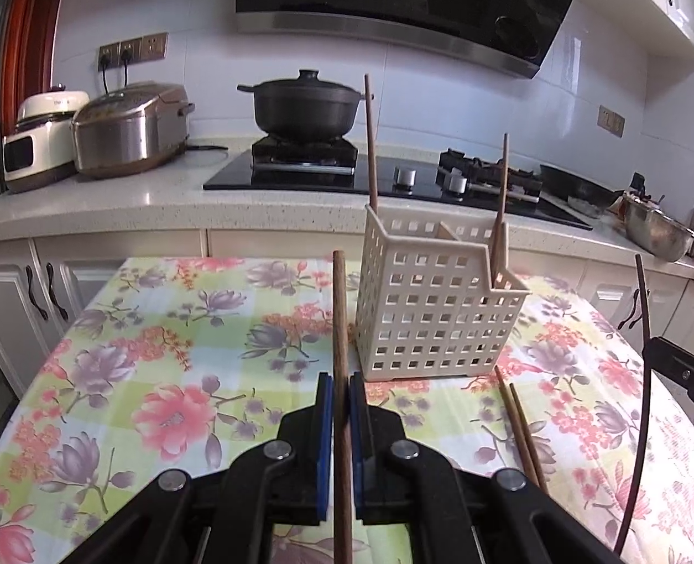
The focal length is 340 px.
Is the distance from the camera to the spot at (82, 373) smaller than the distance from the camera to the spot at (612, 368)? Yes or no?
yes
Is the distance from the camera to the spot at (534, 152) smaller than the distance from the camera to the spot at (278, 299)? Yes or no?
no
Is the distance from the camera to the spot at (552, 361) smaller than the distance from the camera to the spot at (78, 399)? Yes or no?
no
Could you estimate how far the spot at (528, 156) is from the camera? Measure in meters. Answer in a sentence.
It's roughly 1.048 m from the lens.
